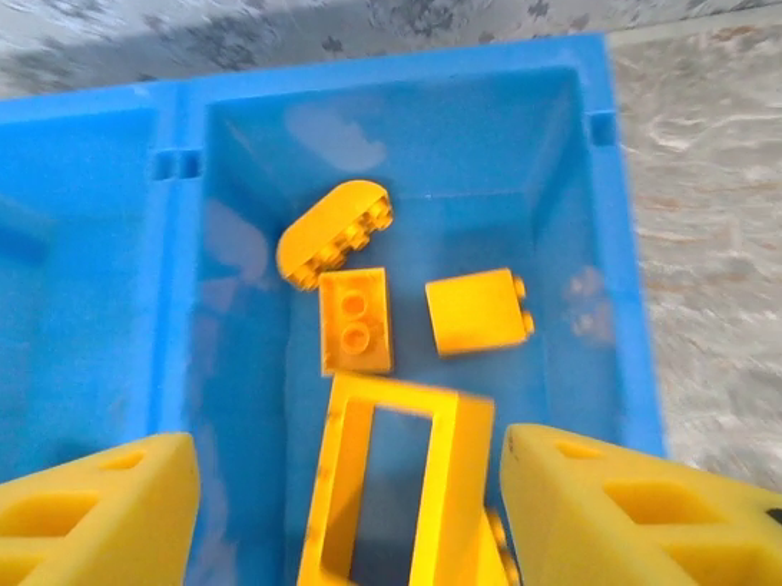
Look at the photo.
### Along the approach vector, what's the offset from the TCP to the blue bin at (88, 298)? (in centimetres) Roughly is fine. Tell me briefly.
21cm more.

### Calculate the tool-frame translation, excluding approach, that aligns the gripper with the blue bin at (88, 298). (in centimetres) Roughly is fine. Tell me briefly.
Move 15cm left and 9cm down.

